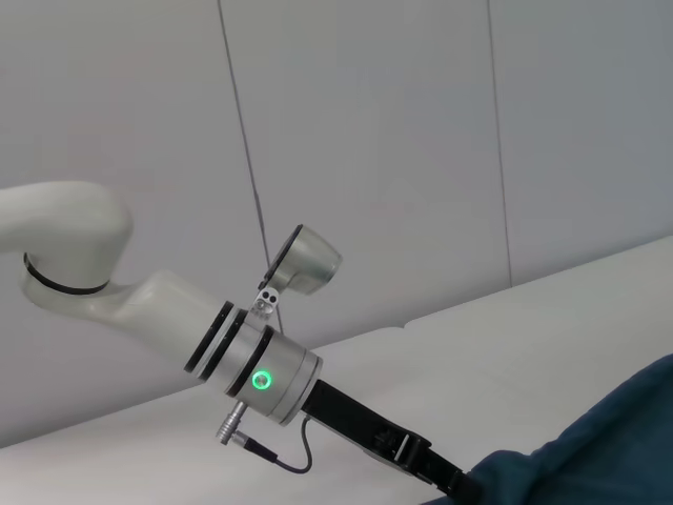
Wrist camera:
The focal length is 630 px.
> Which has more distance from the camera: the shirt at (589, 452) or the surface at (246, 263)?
surface at (246, 263)
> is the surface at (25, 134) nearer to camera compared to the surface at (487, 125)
Yes.
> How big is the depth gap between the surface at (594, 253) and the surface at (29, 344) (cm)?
32.3
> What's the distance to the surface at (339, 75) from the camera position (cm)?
85.5
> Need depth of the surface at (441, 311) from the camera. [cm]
95.7
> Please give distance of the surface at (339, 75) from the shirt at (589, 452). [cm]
55.4
